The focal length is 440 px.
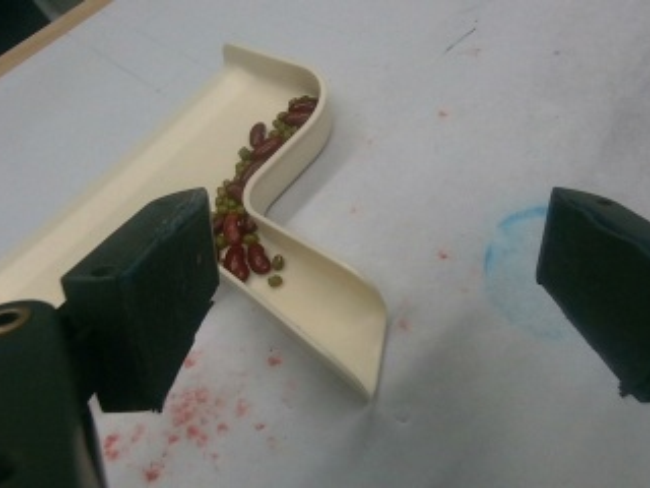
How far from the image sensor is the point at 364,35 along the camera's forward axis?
0.239 m

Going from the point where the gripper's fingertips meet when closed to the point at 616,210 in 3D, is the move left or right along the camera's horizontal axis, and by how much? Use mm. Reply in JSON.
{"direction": "right", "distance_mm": 40}

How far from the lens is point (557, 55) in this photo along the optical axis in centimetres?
18.9

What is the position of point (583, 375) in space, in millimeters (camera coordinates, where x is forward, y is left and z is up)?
(120, -74, -37)

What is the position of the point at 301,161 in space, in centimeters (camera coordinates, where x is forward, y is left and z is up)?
(18.8, 1.0, 3.5)

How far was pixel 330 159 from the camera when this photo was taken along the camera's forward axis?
194 millimetres

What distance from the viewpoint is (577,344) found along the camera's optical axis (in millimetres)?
125

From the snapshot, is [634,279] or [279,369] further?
[279,369]

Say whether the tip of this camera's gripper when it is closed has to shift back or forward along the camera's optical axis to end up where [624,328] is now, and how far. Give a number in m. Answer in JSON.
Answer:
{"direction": "back", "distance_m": 0.038}

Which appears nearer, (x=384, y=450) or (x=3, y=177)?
(x=384, y=450)

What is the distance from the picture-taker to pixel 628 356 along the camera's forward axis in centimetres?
7.3

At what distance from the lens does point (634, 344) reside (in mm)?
71

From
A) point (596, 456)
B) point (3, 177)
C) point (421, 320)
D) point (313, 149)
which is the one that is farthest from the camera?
point (3, 177)

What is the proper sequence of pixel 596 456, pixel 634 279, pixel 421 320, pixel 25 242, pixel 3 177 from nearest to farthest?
pixel 634 279, pixel 596 456, pixel 421 320, pixel 25 242, pixel 3 177

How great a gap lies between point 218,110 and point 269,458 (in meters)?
0.176

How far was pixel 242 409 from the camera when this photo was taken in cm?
14.4

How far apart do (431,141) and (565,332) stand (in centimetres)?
9.4

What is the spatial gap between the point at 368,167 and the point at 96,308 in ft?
0.436

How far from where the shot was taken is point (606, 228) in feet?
0.254

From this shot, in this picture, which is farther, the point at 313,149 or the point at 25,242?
the point at 25,242

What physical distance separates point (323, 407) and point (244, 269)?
0.204ft

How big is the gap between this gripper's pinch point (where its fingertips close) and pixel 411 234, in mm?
53

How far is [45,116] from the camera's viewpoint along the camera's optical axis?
28.8cm

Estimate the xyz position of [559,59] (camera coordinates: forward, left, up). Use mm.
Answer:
(187, -104, 82)

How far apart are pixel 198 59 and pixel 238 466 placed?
23.3cm

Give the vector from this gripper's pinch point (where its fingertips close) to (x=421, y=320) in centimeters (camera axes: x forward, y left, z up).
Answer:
(3.1, -1.4, -1.9)

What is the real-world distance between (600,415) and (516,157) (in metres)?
0.096
